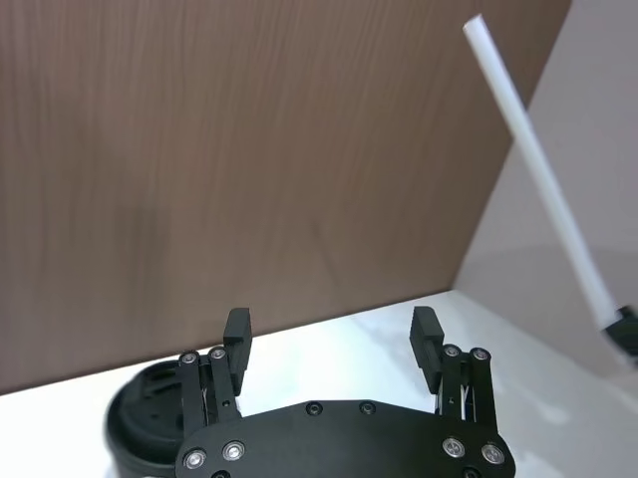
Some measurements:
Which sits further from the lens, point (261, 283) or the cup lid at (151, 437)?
Point (261, 283)
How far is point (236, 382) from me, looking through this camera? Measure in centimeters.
15.5 cm
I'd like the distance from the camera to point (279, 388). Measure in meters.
0.463 m
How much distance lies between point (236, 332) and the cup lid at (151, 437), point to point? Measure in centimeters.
13.4 cm
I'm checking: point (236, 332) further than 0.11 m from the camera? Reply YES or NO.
YES
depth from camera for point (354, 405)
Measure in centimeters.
13.8 cm
